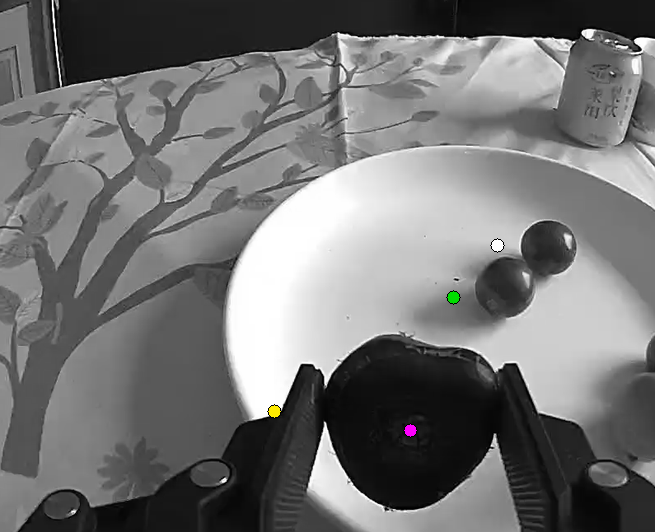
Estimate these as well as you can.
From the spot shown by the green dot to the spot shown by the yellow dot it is 11.6 cm.
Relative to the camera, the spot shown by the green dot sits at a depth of 25.4 cm.
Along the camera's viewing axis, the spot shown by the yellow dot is 18.3 cm out.
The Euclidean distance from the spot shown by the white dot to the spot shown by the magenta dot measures 19.8 cm.
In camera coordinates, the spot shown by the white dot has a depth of 28.0 cm.
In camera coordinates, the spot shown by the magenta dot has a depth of 10.5 cm.
